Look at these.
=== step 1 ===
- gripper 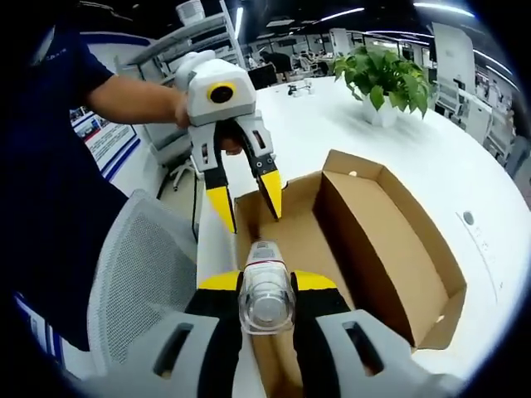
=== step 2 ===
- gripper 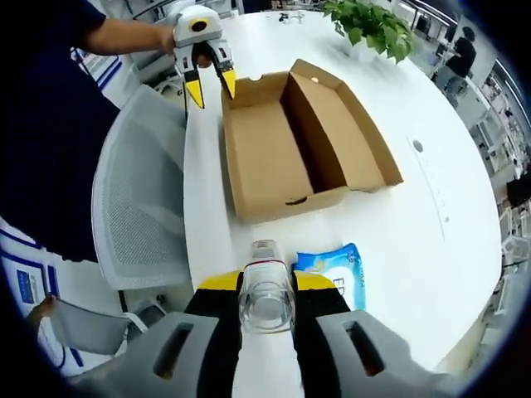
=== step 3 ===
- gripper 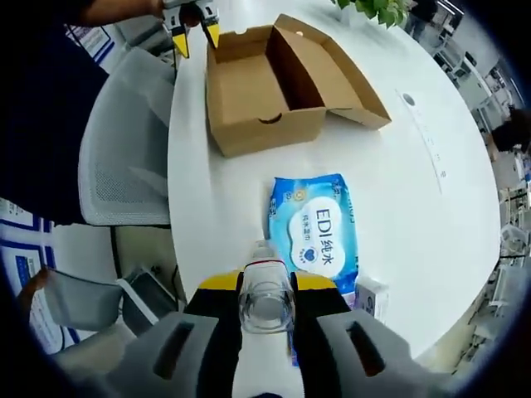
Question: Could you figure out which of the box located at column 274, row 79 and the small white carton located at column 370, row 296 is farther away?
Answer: I'd go with the box.

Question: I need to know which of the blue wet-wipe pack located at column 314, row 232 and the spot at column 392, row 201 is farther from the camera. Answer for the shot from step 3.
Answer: The spot at column 392, row 201 is the more distant one.

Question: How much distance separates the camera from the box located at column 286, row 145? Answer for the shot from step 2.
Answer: 34.6 cm.

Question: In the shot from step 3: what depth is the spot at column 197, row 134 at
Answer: Roughly 30.5 cm from the viewpoint.

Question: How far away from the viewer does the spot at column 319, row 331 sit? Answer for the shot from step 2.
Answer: 4.9 cm from the camera.

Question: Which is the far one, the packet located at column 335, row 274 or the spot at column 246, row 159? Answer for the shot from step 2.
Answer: The spot at column 246, row 159.

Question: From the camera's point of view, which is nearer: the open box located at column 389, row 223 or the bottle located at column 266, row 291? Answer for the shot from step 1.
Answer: The bottle.

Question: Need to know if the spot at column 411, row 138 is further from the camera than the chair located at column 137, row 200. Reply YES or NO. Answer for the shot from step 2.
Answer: YES

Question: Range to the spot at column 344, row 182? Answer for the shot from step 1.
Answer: Roughly 26.5 cm.

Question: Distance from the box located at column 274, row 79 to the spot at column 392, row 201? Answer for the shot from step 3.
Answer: Estimated: 34.1 cm.

